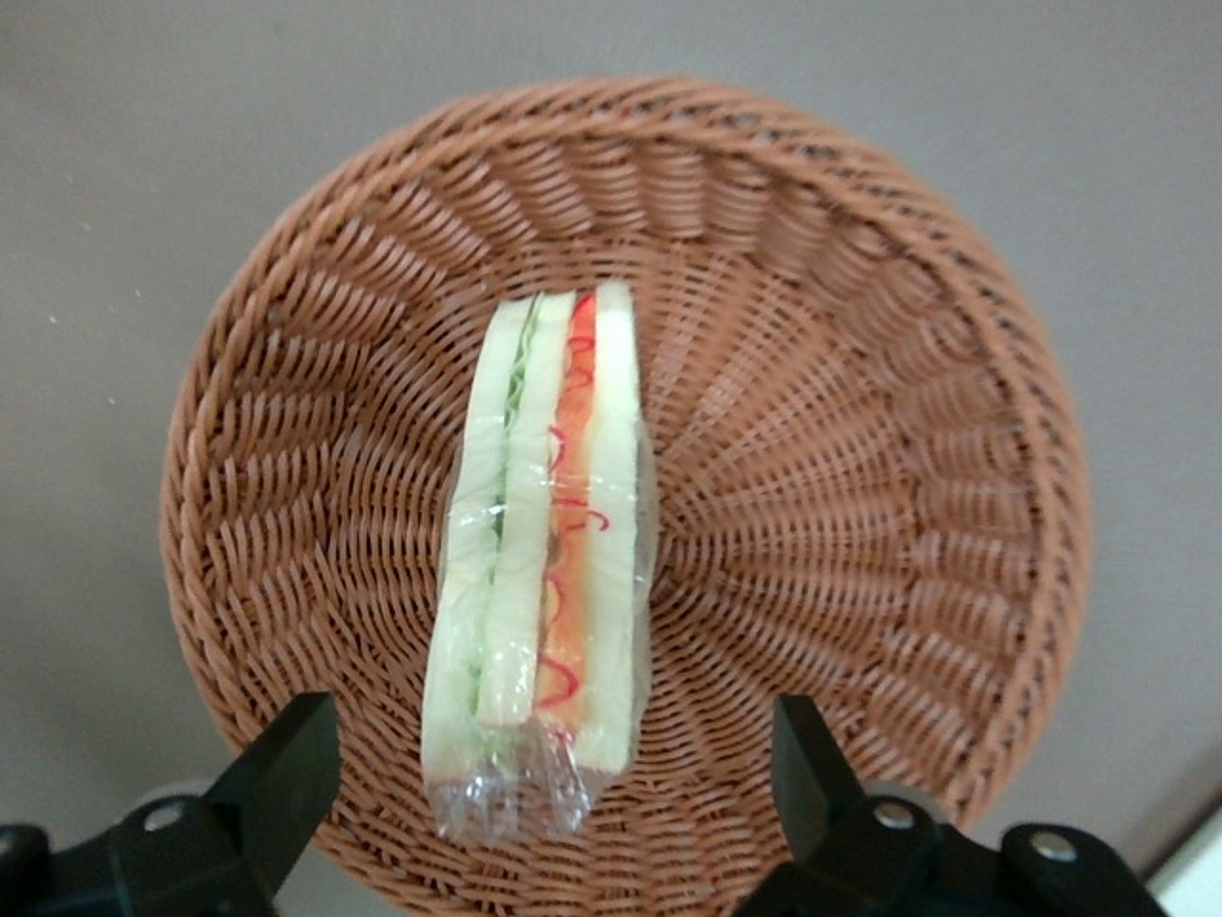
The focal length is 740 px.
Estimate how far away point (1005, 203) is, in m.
0.26
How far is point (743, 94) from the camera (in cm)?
20.1
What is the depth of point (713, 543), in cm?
27.3
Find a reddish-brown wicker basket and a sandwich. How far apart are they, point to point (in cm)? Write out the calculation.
Reddish-brown wicker basket: at (860, 478), depth ≈ 26.5 cm
Sandwich: at (541, 556), depth ≈ 18.0 cm
Offset in the image plane ≈ 10.7 cm
Depth offset = 26.5 - 18.0 = 8.5 cm
Total distance = sqrt(offset in the image plane^2 + depth offset^2) = sqrt(10.7^2 + 8.5^2) = 13.7 cm
